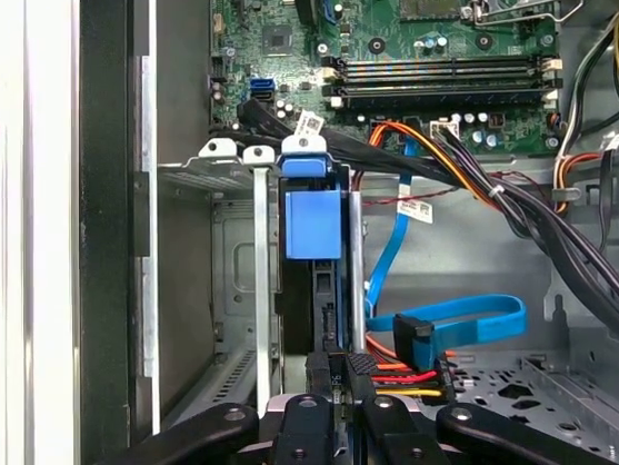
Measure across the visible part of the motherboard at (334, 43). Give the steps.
Physical size ≈ 24.6 cm
Edges: (212, 43), (556, 43)
Apparent size = 556 − 212 = 344 px
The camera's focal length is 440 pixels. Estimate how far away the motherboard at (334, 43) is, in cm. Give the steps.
Distance from the camera = focal length × physical size / apparent size = 440 × 24.6 / 344 = 31.5 cm
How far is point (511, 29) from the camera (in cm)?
31.1
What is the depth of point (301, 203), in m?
0.173
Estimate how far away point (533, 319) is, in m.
0.319
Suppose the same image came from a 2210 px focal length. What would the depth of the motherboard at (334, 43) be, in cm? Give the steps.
Distance from the camera = focal length × physical size / apparent size = 2210 × 24.6 / 344 = 158.0 cm
